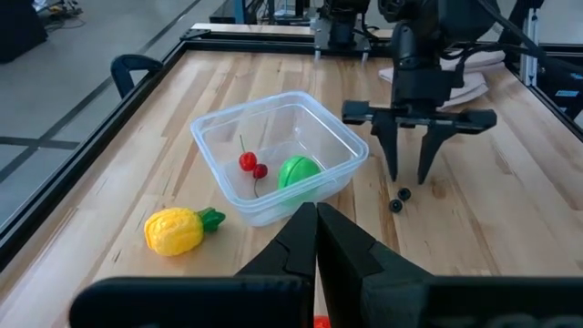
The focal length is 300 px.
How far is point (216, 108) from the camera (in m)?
0.514
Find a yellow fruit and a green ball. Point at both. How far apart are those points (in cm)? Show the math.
Yellow fruit: pixel (177, 226), depth ≈ 29.0 cm
Green ball: pixel (301, 168), depth ≈ 34.2 cm
Offset in the image plane ≈ 13.6 cm
Depth offset = 34.2 − 29.0 = 5.2 cm
Straight-line distance = √(offset in the image plane² + depth offset²) = √(13.6² + 5.2²) = 14.6 cm
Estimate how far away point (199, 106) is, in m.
0.521
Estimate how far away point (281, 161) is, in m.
0.415
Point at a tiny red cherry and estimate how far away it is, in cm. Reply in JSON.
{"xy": [248, 159], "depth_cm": 39.1}
